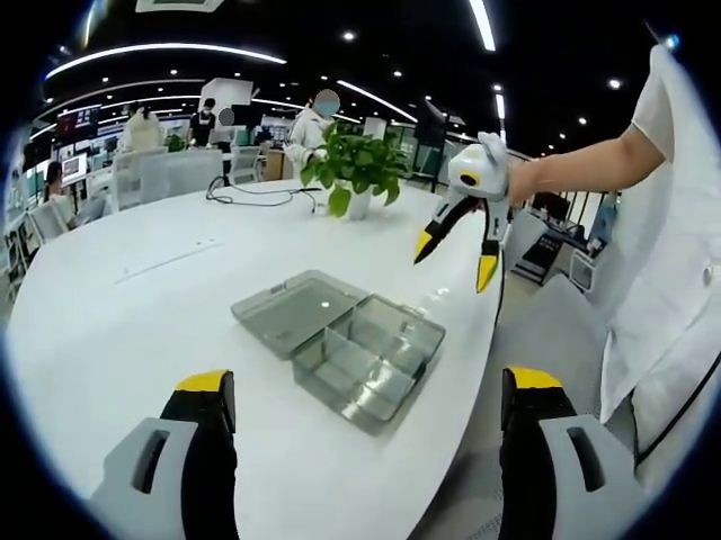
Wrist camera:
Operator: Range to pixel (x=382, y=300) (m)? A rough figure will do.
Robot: 0.32 meters.
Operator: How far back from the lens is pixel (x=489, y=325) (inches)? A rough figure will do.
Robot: 15 inches.
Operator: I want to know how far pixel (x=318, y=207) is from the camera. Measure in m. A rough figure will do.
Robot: 0.82 meters.
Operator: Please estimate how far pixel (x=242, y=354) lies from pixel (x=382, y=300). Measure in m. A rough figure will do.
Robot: 0.20 meters.
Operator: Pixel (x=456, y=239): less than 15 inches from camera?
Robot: No.
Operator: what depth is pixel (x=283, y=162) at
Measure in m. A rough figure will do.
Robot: 4.19 meters.
